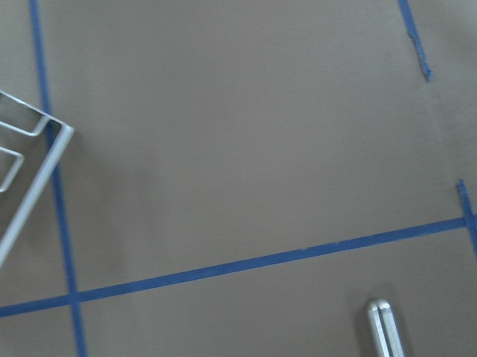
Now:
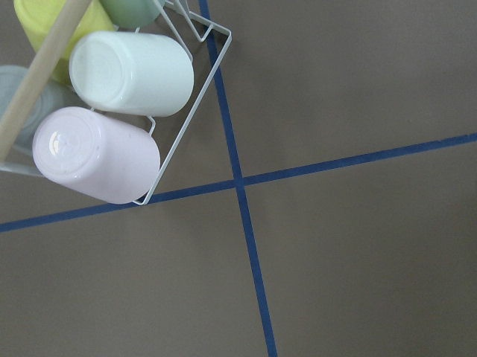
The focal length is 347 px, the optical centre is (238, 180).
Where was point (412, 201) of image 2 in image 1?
[272, 322]
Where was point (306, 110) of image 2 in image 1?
[153, 213]
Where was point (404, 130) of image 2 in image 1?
[264, 236]
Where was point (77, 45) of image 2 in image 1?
out of view
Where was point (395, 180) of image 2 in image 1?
[253, 296]
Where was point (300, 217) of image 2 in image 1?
[142, 341]
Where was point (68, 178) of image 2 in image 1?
out of view
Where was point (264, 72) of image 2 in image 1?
[108, 169]
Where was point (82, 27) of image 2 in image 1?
out of view
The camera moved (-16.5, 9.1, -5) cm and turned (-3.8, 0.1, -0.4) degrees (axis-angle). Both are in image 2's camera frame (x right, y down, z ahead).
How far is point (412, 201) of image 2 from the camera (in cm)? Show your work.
Same point in image 1: (272, 322)
Lens distortion: small
Corrected for the turn = (272, 322) rotated by (3.8, -0.1, 0.4) degrees = (270, 296)
Shift in x = 270 − 412 = -142 px
Pixels from centre = 270 − 238 = 32 px
Depth = (focal length × move right − pixels from centre × move ahead) ÷ shift = (347 × (-16.5) − 32 × (-5)) ÷ (-142) = (-5725.5 − (-160)) ÷ (-142) = -5565.5 ÷ (-142) = 39.2 cm
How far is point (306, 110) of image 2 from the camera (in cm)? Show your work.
Same point in image 1: (153, 213)
Lens distortion: small
Corrected for the turn = (153, 213) rotated by (3.8, -0.1, 0.4) degrees = (153, 189)
Shift in x = 153 − 306 = -153 px
Pixels from centre = 153 − 238 = -85 px
Depth = (focal length × move right − pixels from centre × move ahead) ÷ shift = (347 × (-16.5) − (-85) × (-5)) ÷ (-153) = (-5725.5 − 425) ÷ (-153) = -6150.5 ÷ (-153) = 40.2 cm
